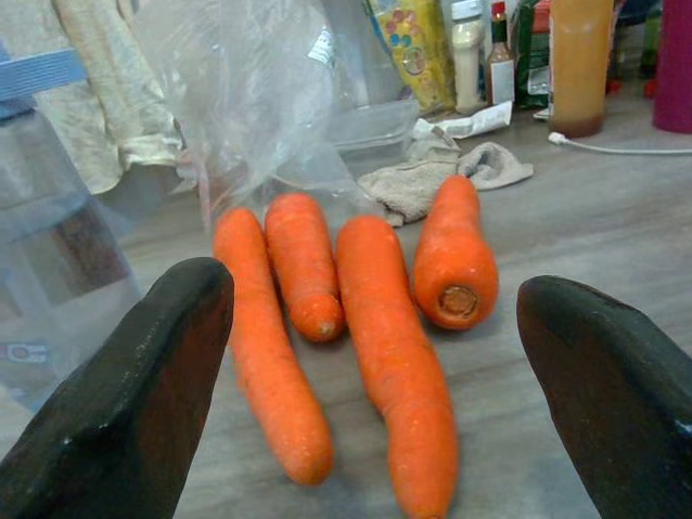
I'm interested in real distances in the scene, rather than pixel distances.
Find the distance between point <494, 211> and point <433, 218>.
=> approximately 0.087m
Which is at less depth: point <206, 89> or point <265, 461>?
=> point <265, 461>
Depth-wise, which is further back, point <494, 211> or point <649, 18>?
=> point <649, 18>
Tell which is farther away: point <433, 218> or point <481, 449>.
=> point <433, 218>
